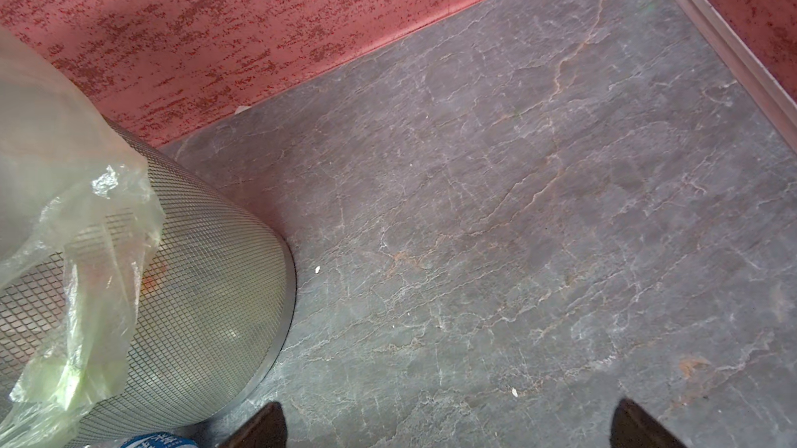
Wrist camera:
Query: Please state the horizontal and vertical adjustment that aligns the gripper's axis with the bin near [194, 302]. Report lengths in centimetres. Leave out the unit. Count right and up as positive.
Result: -19, -8
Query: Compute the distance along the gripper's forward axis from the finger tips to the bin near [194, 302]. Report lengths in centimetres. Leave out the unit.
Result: 15
